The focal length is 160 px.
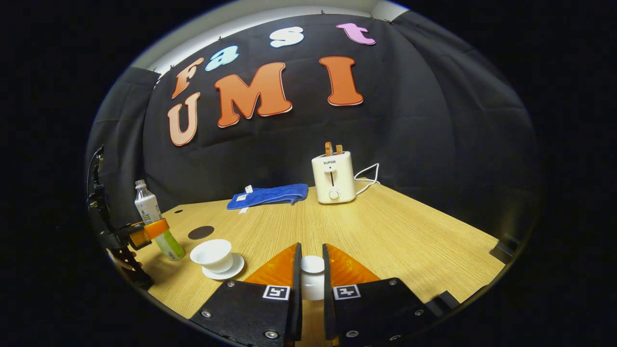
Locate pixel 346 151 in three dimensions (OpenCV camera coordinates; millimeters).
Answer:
(185, -152, 745)

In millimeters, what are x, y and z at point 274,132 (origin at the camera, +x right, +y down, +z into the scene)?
(-173, -249, 709)

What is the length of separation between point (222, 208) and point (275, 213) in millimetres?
335

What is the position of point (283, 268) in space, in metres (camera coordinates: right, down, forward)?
(-0.020, 0.079, 0.099)

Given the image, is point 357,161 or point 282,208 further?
point 357,161

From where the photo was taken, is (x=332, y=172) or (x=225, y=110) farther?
(x=225, y=110)

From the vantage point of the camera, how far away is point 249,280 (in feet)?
0.256

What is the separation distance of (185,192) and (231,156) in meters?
0.466

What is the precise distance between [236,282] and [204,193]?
94.5 cm

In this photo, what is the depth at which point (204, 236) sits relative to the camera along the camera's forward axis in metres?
0.369

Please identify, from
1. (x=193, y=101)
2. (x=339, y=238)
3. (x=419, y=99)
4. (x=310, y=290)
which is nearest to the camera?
(x=310, y=290)

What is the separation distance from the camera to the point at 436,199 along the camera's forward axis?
24.31 inches

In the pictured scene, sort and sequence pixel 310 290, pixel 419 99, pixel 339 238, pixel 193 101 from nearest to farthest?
pixel 310 290 < pixel 339 238 < pixel 419 99 < pixel 193 101

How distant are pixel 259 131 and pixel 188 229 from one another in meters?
0.598

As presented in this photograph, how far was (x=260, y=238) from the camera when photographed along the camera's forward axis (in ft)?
1.156

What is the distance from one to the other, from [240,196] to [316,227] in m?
0.524

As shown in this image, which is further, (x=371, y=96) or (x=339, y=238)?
(x=371, y=96)

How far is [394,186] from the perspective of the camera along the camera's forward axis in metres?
0.759

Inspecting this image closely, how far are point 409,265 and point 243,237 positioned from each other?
0.390 meters

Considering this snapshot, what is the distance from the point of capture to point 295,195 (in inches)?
25.08

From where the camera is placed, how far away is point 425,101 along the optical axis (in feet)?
1.754

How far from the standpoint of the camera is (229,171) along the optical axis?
0.772 metres

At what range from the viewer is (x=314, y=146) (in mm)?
737
